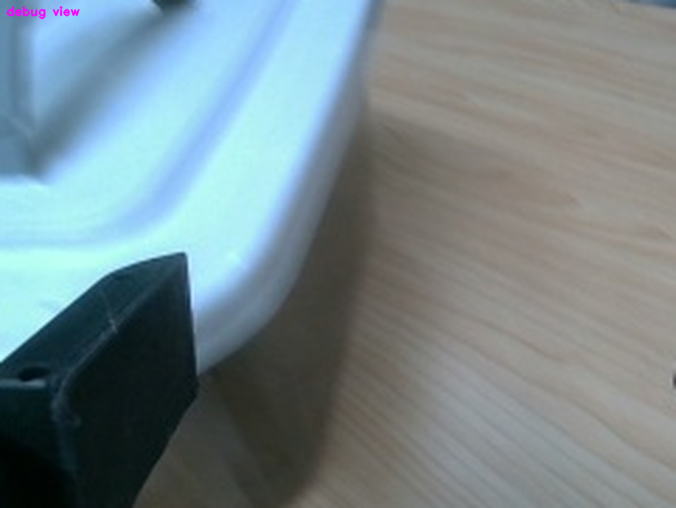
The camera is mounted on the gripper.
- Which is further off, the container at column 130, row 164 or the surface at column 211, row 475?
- The surface at column 211, row 475
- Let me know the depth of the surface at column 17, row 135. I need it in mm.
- 194 millimeters
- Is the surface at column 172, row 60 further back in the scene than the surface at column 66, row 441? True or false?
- True
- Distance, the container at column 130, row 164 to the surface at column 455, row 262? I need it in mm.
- 167 millimeters
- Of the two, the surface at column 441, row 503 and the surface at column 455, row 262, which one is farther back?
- The surface at column 455, row 262
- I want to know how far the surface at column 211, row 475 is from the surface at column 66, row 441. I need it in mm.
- 190 millimeters
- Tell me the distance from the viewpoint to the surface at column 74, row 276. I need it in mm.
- 166 millimeters
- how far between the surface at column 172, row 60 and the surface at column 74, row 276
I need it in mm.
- 103 millimeters
